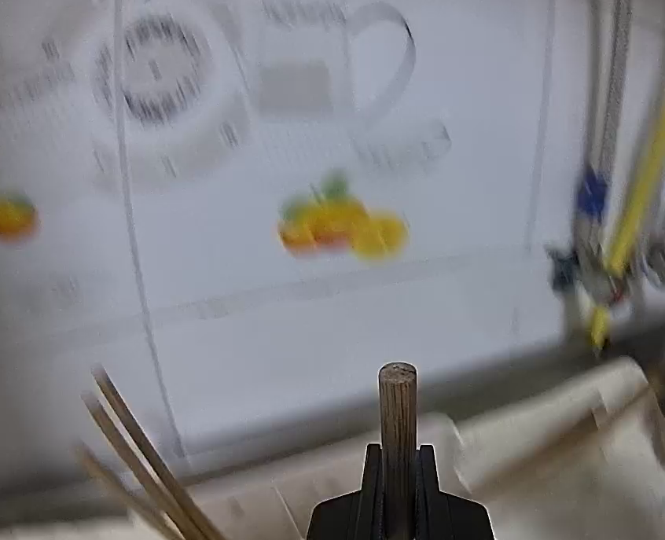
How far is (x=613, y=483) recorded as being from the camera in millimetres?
411

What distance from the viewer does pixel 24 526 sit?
0.906ft

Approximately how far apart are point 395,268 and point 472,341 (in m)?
0.120

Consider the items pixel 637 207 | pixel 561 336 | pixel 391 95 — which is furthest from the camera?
pixel 561 336

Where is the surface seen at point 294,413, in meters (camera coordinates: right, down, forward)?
(-0.033, 0.116, 0.384)

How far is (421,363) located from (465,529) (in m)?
0.345

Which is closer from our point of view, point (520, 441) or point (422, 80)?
point (422, 80)

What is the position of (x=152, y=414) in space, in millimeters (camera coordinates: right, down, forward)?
(-138, 103, 336)

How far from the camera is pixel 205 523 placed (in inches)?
10.30

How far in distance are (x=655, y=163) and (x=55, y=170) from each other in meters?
0.494

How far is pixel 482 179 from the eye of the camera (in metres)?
0.375

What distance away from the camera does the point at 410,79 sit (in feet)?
1.058

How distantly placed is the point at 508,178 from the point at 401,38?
0.153 metres

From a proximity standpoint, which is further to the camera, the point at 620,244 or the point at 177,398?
the point at 620,244

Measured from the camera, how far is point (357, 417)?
0.384 metres

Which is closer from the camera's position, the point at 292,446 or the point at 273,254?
the point at 273,254

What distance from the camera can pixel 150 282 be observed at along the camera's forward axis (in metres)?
0.305

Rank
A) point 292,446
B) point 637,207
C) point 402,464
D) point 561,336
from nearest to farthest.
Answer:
point 402,464 → point 292,446 → point 637,207 → point 561,336

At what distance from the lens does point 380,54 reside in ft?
1.010

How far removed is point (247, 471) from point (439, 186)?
265 millimetres

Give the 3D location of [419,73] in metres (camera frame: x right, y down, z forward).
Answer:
(0.057, -0.142, 0.323)

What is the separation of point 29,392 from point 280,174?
0.769ft

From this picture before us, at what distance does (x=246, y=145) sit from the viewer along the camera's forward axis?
11.78 inches
